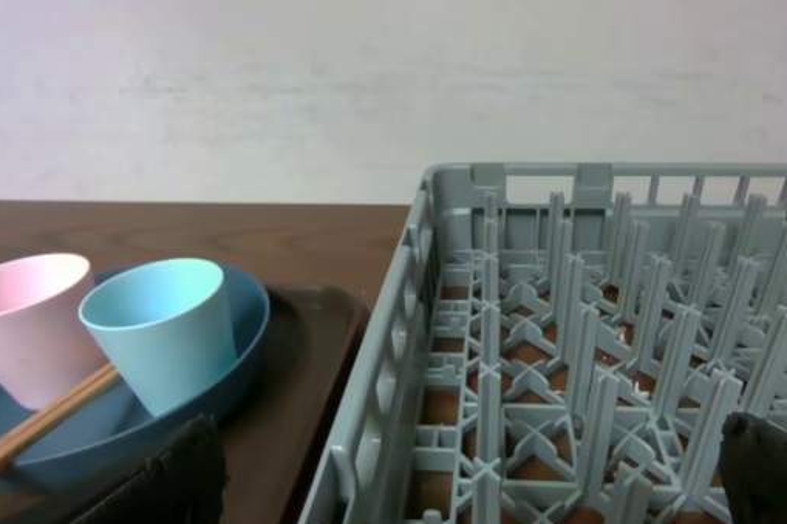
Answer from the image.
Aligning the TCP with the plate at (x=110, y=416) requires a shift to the left.
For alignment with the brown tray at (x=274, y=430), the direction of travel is left.
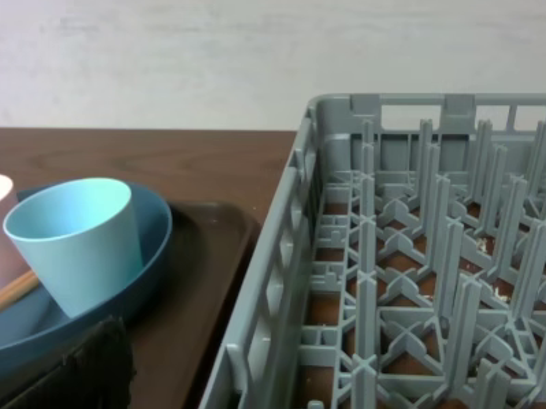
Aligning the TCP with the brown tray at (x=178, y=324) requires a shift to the left.
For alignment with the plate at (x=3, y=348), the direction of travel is left.
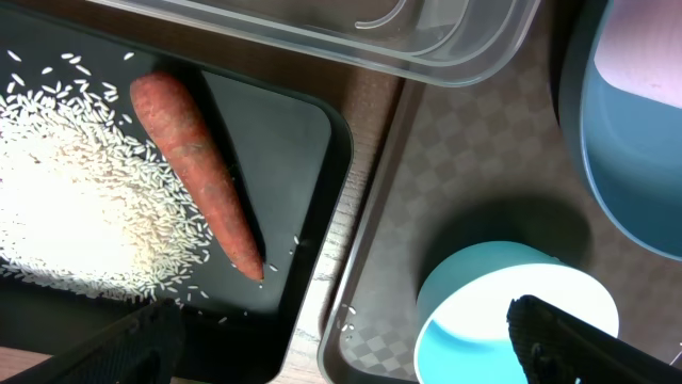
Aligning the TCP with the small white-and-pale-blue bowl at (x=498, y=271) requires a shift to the right.
